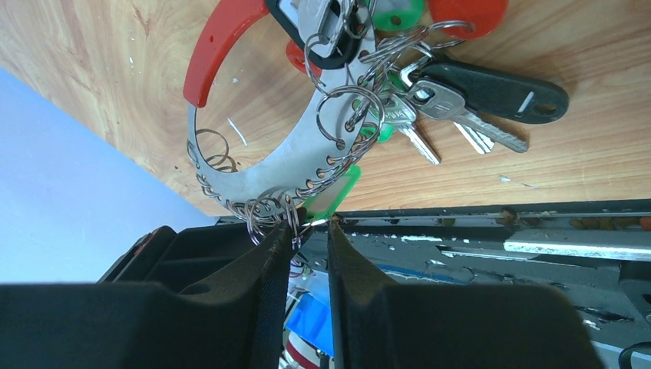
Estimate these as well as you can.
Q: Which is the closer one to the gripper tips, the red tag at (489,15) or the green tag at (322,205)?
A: the green tag
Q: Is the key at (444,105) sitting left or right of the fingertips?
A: right
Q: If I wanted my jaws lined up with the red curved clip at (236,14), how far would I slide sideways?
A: 31 mm to the left
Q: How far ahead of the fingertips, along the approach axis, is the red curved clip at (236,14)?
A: roughly 61 mm
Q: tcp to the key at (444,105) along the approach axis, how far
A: roughly 22 mm
